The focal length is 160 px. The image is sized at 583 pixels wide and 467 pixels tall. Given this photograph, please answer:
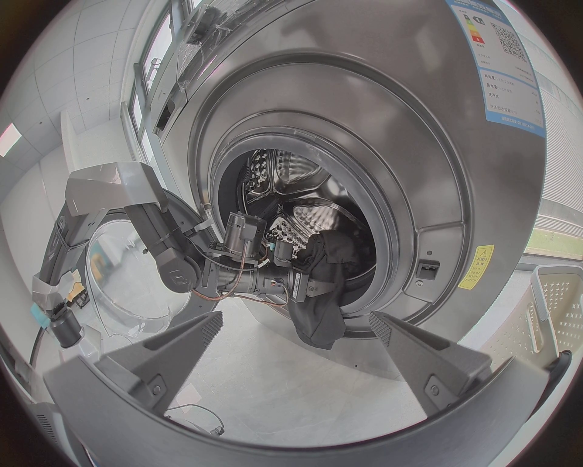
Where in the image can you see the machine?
[294,316]

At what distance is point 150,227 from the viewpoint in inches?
6.25

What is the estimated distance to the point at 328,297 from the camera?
25.6 centimetres

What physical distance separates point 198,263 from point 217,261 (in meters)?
0.027

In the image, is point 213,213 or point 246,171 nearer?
point 246,171

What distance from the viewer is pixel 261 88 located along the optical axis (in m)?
0.118

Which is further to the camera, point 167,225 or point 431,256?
point 167,225

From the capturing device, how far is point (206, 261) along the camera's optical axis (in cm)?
19.8

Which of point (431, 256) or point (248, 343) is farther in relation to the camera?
point (248, 343)

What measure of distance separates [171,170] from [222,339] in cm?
67.6

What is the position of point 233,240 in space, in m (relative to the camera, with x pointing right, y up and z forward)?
(-0.078, -0.010, 0.206)

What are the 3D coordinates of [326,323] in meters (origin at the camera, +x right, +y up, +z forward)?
(0.060, -0.154, 0.245)

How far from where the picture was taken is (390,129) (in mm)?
90

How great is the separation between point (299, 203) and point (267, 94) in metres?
0.435

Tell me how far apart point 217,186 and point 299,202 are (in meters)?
0.342

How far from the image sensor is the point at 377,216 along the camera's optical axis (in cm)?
13.3

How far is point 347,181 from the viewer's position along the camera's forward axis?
0.132 metres

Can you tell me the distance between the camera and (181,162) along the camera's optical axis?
269mm
